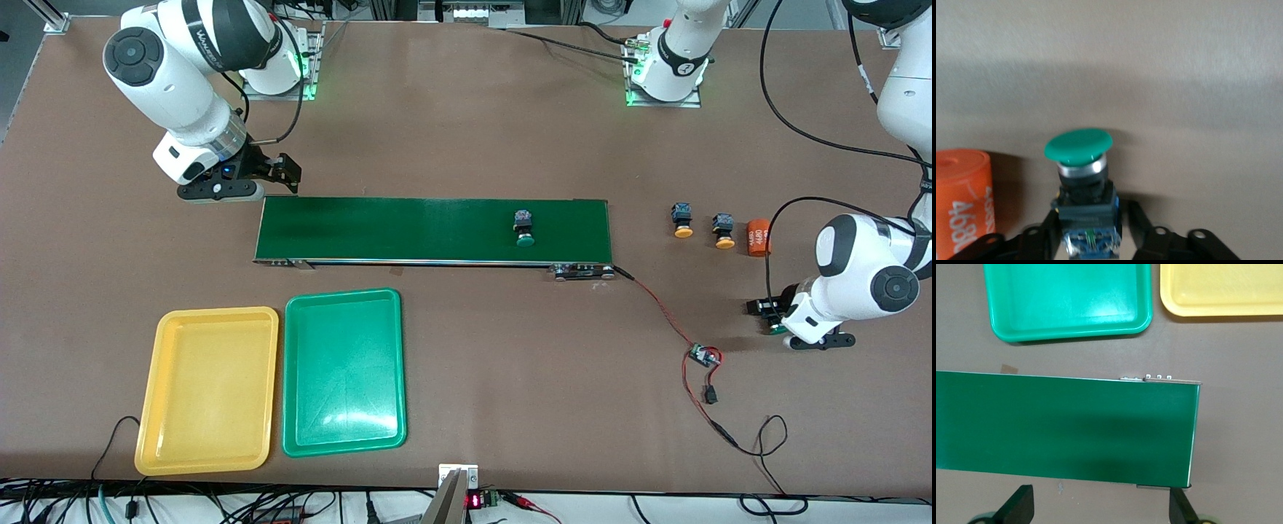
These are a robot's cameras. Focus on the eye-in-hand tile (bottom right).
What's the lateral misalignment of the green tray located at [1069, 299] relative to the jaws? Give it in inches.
left by 2.6

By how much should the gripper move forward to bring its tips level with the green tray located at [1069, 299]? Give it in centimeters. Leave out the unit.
23.3

